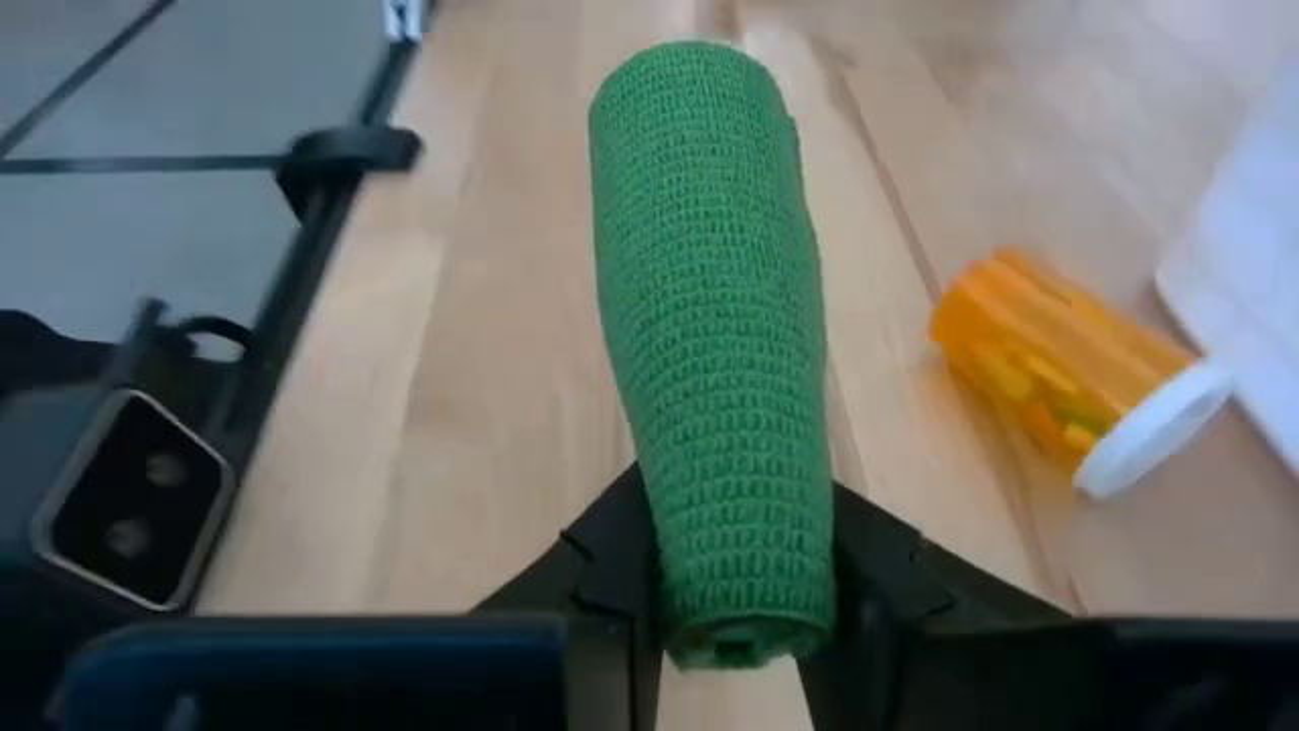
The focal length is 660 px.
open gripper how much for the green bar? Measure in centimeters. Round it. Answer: about 3 centimetres
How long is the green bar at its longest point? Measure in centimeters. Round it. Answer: about 9 centimetres
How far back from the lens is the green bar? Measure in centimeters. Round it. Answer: about 8 centimetres
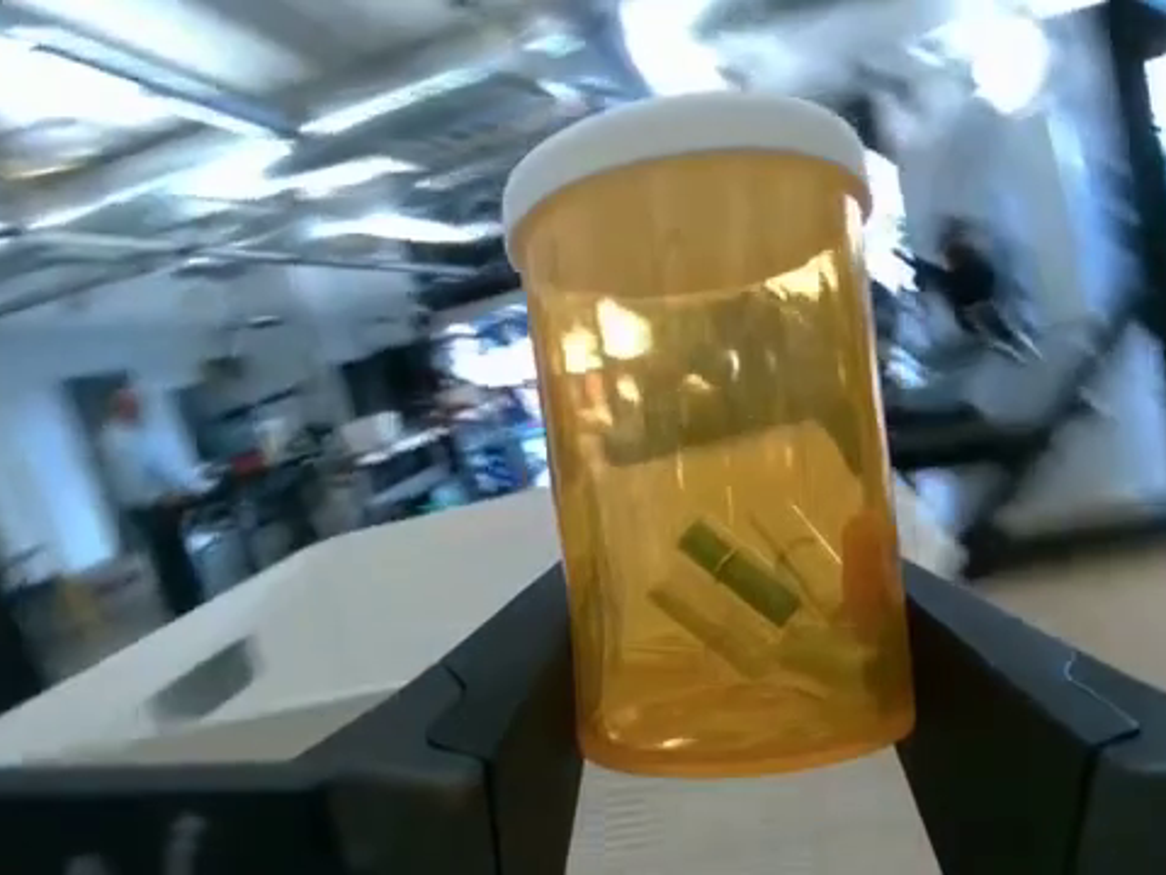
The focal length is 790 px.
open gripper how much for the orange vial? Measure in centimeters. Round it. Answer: about 4 centimetres
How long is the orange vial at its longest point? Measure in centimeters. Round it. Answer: about 7 centimetres
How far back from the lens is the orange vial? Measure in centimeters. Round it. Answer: about 8 centimetres
